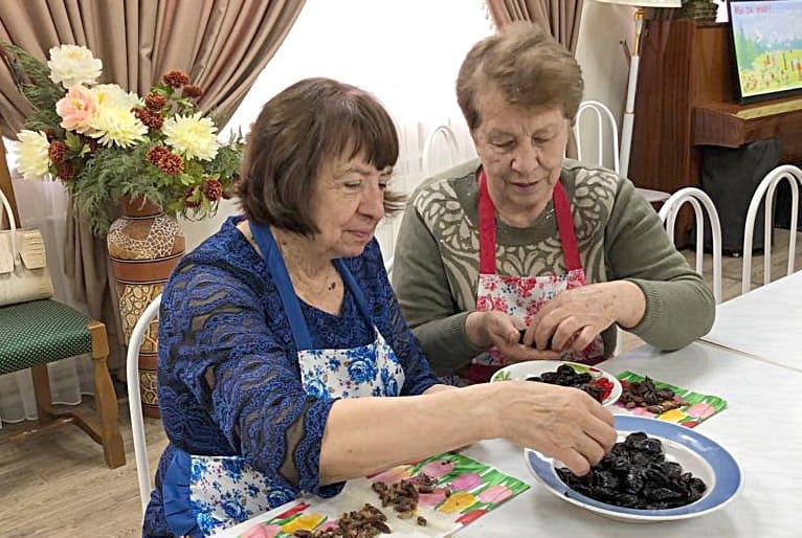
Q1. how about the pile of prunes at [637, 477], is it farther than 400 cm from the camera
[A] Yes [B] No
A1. B

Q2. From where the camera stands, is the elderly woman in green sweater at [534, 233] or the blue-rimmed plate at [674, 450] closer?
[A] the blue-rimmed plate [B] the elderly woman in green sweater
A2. A

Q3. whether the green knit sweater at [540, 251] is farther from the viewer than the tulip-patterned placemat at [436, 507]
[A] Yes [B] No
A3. A

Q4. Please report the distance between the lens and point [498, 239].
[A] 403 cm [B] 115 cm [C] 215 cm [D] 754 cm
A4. C

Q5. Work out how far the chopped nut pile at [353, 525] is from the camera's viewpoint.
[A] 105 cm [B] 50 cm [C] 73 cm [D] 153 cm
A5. D

